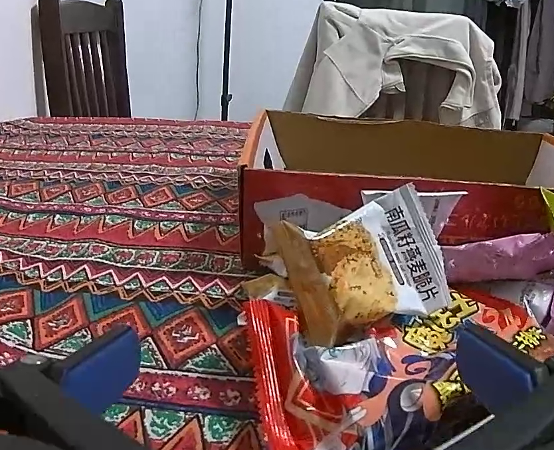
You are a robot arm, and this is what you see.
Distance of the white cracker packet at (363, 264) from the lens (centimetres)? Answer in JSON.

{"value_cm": 22.8}

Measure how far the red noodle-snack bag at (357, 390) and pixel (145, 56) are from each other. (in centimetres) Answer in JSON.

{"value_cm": 142.9}

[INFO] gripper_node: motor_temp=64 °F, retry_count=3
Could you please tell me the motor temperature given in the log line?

64 °F

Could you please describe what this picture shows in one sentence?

Several packaged snacks sit in front of an open red cardboard box on a table with a colourful patterned cloth, with a chair and a draped pale jacket behind and gripper fingers at the lower edges.

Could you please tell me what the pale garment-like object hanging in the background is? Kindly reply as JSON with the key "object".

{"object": "jacket"}

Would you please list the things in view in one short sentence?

There are snack packets, an open cardboard box, a patterned tablecloth, a wooden chair, a draped jacket and parts of a gripper.

